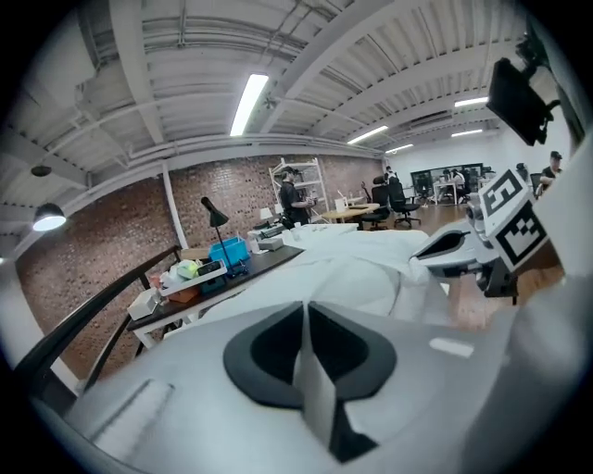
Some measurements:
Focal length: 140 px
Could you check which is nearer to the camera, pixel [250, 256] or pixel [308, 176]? Pretty sure it's pixel [250, 256].
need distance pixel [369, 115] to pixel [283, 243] 4.10 m
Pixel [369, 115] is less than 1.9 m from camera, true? no
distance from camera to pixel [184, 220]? I'd estimate 2.18 m.
